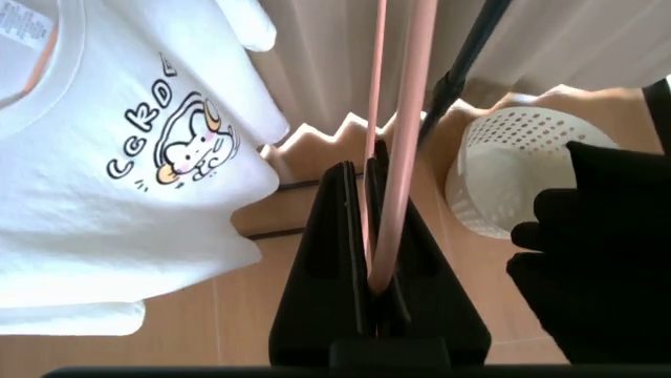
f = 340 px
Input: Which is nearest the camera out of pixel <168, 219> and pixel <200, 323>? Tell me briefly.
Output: Looking at pixel <168, 219> and pixel <200, 323>, the camera sits closer to pixel <168, 219>.
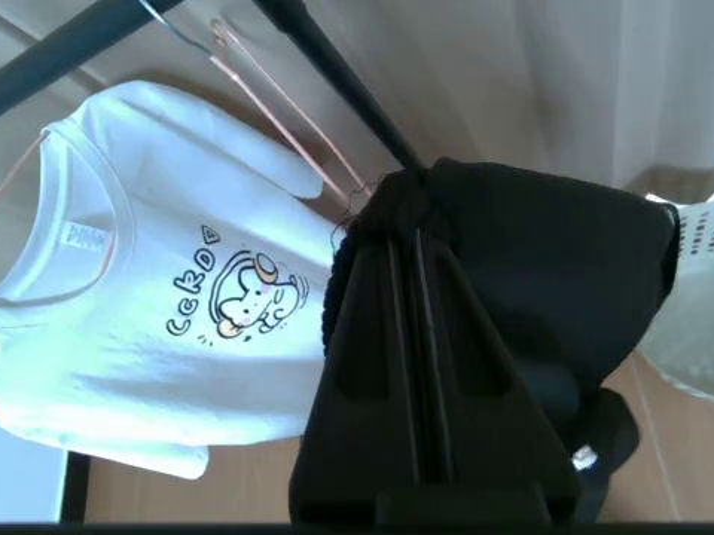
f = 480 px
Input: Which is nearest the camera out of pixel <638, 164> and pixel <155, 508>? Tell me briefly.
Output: Looking at pixel <638, 164> and pixel <155, 508>, the camera sits closer to pixel <638, 164>.
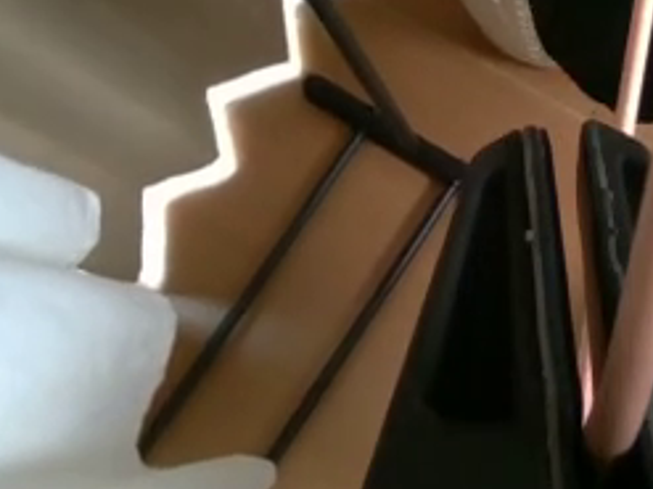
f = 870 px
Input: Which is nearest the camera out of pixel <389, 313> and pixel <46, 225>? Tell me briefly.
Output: Looking at pixel <389, 313> and pixel <46, 225>, the camera sits closer to pixel <46, 225>.
